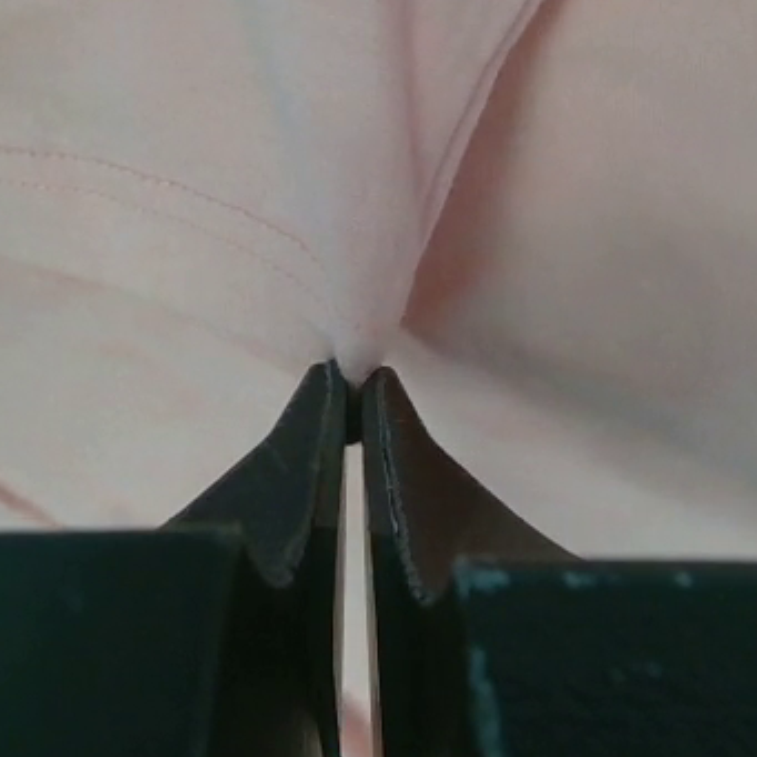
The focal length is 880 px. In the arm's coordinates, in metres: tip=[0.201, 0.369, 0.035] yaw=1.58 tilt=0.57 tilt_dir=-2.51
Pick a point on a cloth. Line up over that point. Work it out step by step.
Cloth: pixel (103, 81)
Where the gripper would land: (402, 323)
Offset right in the picture ≈ -0.057 m
Offset up in the picture ≈ 0.046 m
Picture right, in the arm's axes = (cos(yaw), sin(yaw)) = (cos(1.58), sin(1.58)) = (-0.009, 1.000)
Picture up, in the arm's axes = (-sin(yaw), cos(yaw)) = (-1.000, -0.009)
Move = offset right × picture right + offset up × picture up = -0.057 × (-0.009, 1.000) + 0.046 × (-1.000, -0.009) = (-0.045, -0.057) m
Goal = tip + move = (0.201, 0.369) + (-0.045, -0.057) = (0.156, 0.312) m
Length of the move = √((-0.045)² + (-0.057)²) = 0.073 m
Lined up before the move (within 0.02 m)? 0.073 ≥ 0.02, so no
